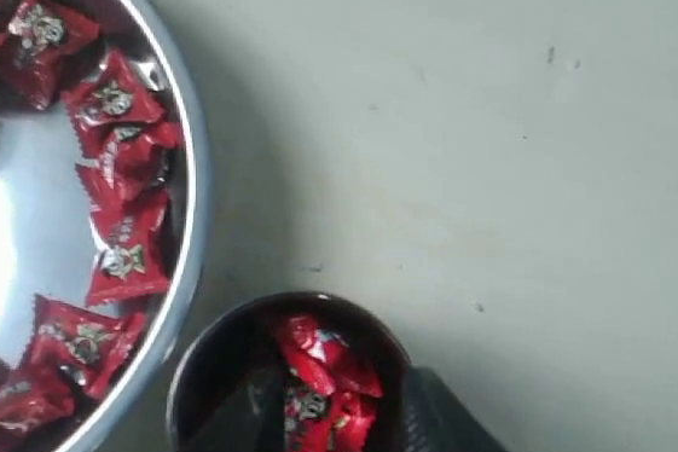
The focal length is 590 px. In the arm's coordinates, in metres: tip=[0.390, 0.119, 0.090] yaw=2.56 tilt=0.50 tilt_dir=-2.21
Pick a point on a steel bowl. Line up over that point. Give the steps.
Steel bowl: at (32, 207)
Spot straight below the gripper: (337, 386)
Offset right in the picture ~ -0.115 m
Offset up in the picture ~ 0.061 m
Picture right, in the arm's axes = (cos(yaw), sin(yaw)) = (cos(2.56), sin(2.56)) = (-0.836, 0.549)
Picture up, in the arm's axes = (-sin(yaw), cos(yaw)) = (-0.549, -0.836)
Move = offset right * picture right + offset up * picture up = -0.115 * (-0.836, 0.549) + 0.061 * (-0.549, -0.836) = (0.063, -0.114) m
New position = tip + move = (0.390, 0.119) + (0.063, -0.114) = (0.453, 0.005) m
Length of the move = sqrt(0.063**2 + (-0.114)**2) = 0.130 m
Lined up before moving (within 0.02 m)? 0.130 >= 0.02, so no
